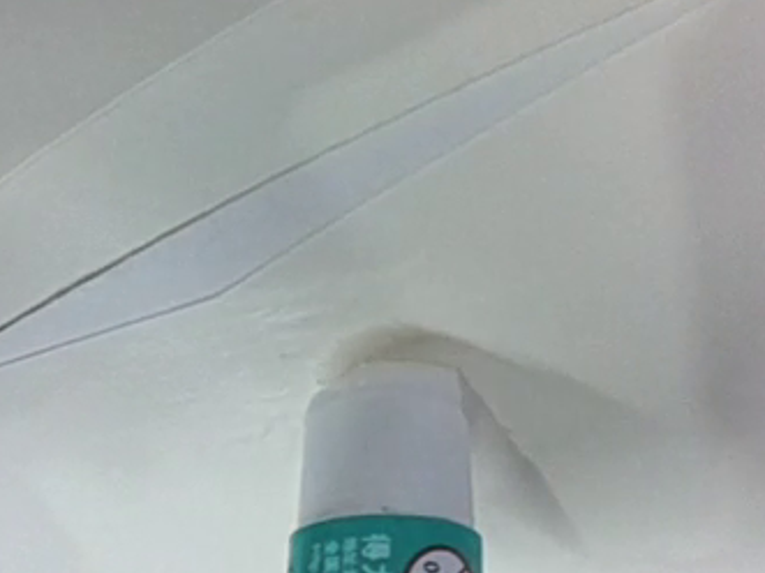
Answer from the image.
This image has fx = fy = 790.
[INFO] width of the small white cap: 0.020 metres.
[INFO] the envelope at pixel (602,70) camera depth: 0.081 metres.
